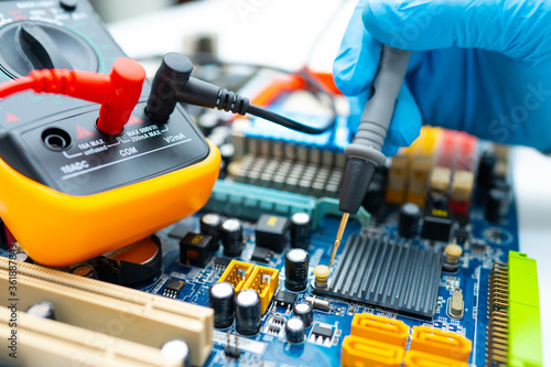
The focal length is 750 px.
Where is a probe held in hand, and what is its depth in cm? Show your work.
Location: (371, 136)
Endpoints: (330, 266), (398, 50)
Apparent size = sqrt((398 - 330)**2 + (266 - 50)**2) = 226 px
True size ~ 7.2 cm
Depth = focal length * true size / apparent size = 750 * 7.2 / 226 = 23.9 cm
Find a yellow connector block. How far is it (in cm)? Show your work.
Location: (441, 343)
Endpoints: (412, 336), (471, 349)
Apparent size = sqrt((471 - 412)**2 + (349 - 336)**2) = 60 px
True size ~ 1.7 cm
Depth = focal length * true size / apparent size = 750 * 1.7 / 60 = 21.2 cm
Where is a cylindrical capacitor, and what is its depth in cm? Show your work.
Location: (248, 312)
Endpoints: (247, 289), (248, 334)
Apparent size = sqrt((248 - 247)**2 + (334 - 289)**2) = 45 px
True size ~ 1.3 cm
Depth = focal length * true size / apparent size = 750 * 1.3 / 45 = 21.7 cm
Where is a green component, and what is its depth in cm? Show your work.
Location: (272, 204)
Endpoints: (211, 195), (369, 215)
Apparent size = sqrt((369 - 211)**2 + (215 - 195)**2) = 159 px
True size ~ 5.9 cm
Depth = focal length * true size / apparent size = 750 * 5.9 / 159 = 27.8 cm
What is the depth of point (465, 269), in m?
0.256
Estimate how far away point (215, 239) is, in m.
0.257
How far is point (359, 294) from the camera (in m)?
0.235
